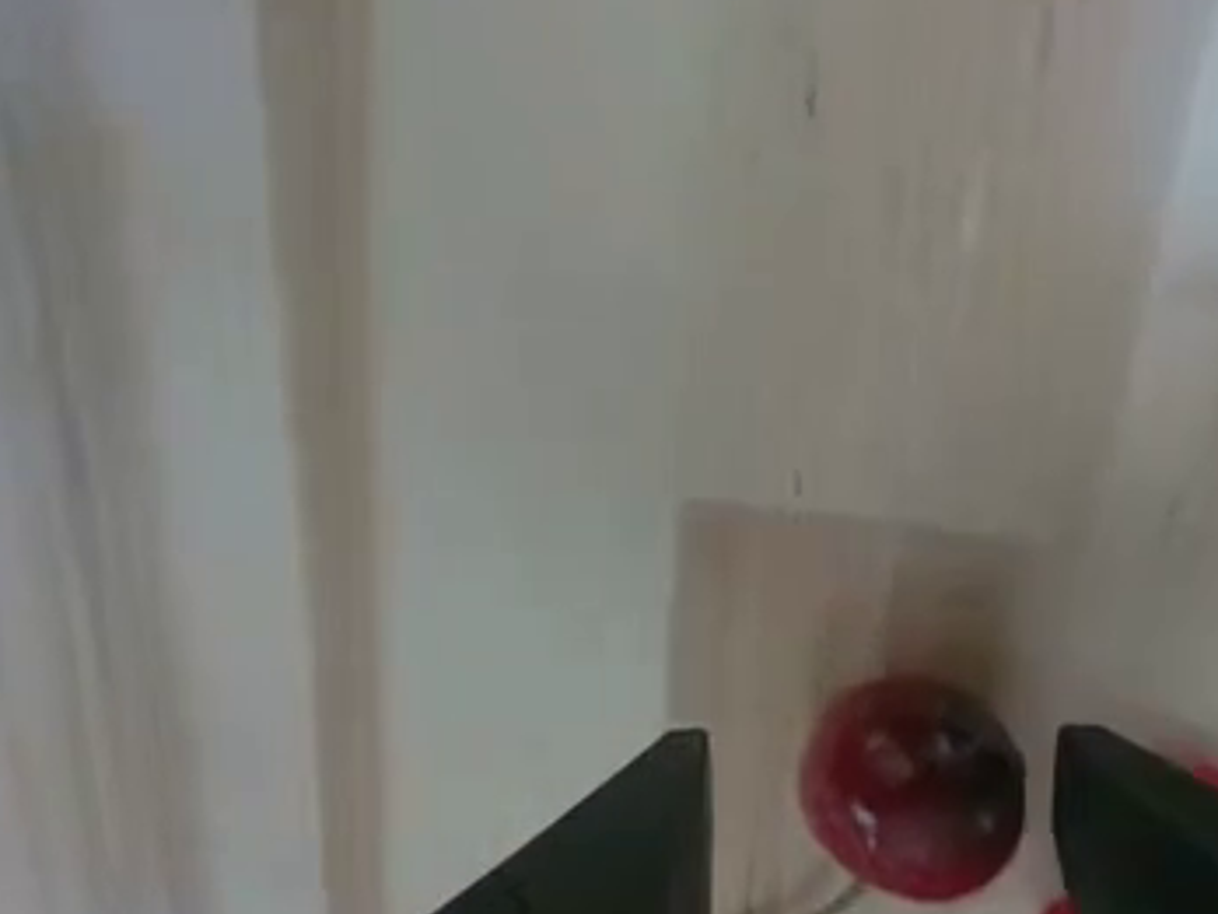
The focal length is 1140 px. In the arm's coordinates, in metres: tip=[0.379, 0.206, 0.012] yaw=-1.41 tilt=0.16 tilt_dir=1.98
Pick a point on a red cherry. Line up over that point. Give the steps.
Red cherry: pixel (911, 782)
Where the gripper would land: (891, 732)
Gap right in the image ~ 0.002 m
Gap up in the image ~ -0.004 m
Image right, in the arm's axes = (cos(yaw), sin(yaw)) = (cos(-1.41), sin(-1.41)) = (0.160, -0.987)
Image up, in the arm's axes = (-sin(yaw), cos(yaw)) = (0.987, 0.160)
Move = gap right * image right + gap up * image up = 0.002 * (0.160, -0.987) + (-0.004) * (0.987, 0.160) = (-0.004, -0.003) m
New position = tip + move = (0.379, 0.206) + (-0.004, -0.003) = (0.375, 0.203) m
Distance to move = sqrt((-0.004)**2 + (-0.003)**2) = 0.005 m
Lined up before moving (within 0.02 m)? 0.005 < 0.02, so yes
